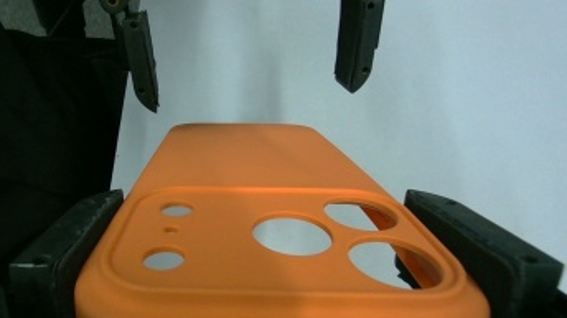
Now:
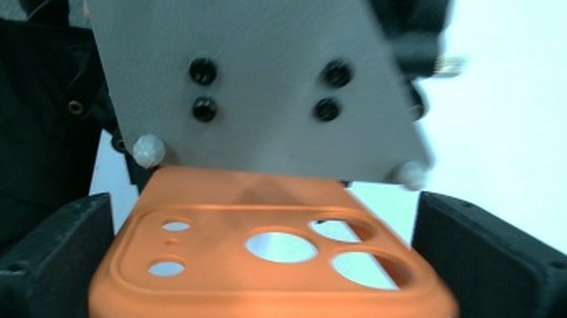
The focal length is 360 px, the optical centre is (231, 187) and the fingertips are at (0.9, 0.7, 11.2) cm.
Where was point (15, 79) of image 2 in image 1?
[40, 83]
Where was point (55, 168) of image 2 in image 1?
[78, 162]
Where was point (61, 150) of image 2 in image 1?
[84, 145]
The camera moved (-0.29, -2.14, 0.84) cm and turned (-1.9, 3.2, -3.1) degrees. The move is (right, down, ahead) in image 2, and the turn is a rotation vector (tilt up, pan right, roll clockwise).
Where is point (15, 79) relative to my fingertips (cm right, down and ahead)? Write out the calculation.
In image 1: (40, 83)
Lens distortion: small
With the camera's turn undone = (40, 83) rotated by (1.9, -3.2, 3.1) degrees = (18, 55)
Shift in y = 55 − 79 = -24 px
Pixels from centre = 55 − 187 = -132 px
Depth = (focal length × move down − pixels from centre × move ahead) / shift = (360 × (-2.14) − (-132) × 0.84) / (-24) = (-770.4 − (-110.88)) / (-24) = -659.52 / (-24) = 27.5 cm
Right of the camera ≈ -16.7 cm
Down from the camera ≈ -8.3 cm
From the fingertips = (right, down, depth) − fingertips = (-16.7, -8.3, 27.5) − (0.9, 0.7, 11.2) = (-17.6, -9.0, 16.3) cm
If I closed now, would that point be between the fingertips? no
